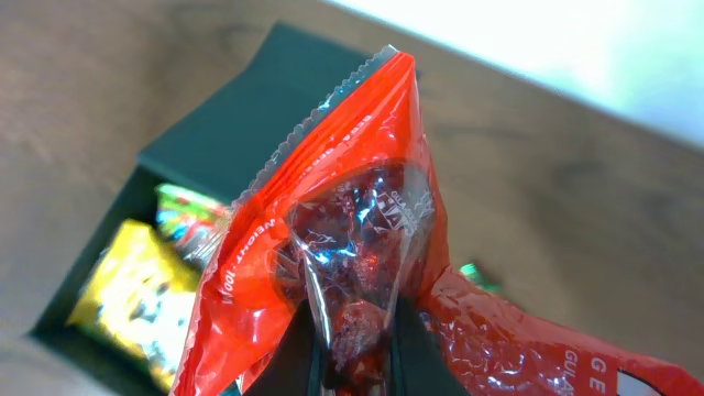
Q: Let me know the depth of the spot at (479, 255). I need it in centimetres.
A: 36.6 centimeters
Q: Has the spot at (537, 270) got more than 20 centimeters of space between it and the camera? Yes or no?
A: Yes
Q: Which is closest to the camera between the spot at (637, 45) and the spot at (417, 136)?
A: The spot at (417, 136)
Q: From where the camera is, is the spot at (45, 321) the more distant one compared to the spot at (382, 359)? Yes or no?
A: Yes
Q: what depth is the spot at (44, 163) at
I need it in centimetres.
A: 44.1 centimeters
